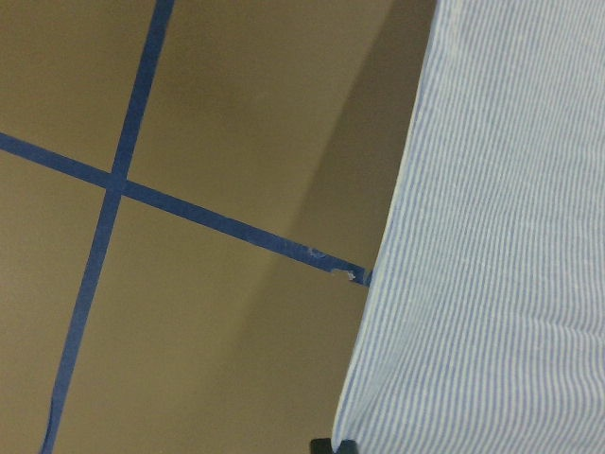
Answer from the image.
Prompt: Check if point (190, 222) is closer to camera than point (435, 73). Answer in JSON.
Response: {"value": false}

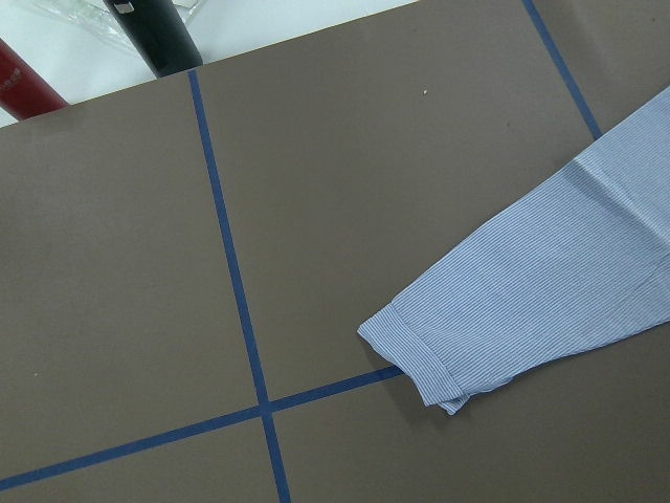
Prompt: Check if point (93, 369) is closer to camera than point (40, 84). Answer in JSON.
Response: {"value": true}

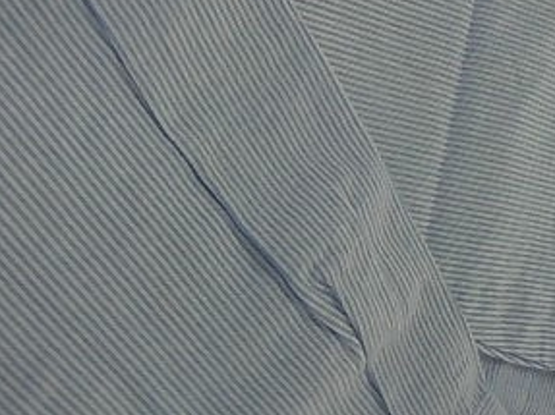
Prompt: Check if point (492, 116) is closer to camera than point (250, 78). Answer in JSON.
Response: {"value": false}

